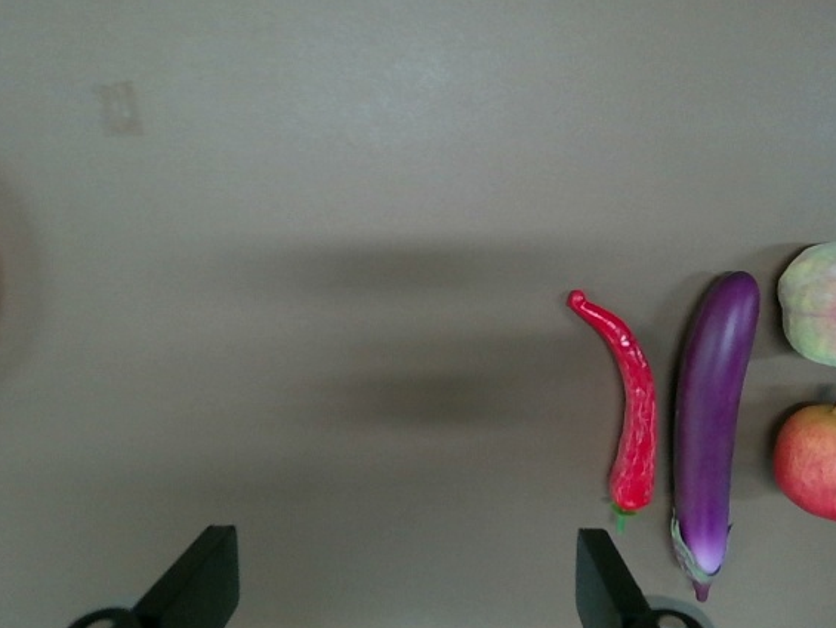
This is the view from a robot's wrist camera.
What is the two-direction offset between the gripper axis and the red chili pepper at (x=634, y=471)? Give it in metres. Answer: Right 0.138 metres, then down 0.058 metres
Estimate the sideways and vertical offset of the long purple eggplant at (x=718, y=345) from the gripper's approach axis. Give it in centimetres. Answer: Right 18.1 centimetres, then up 3.1 centimetres
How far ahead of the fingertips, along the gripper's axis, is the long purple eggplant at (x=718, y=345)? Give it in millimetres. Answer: About 197 millimetres
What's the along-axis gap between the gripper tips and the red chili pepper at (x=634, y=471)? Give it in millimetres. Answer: About 220 millimetres
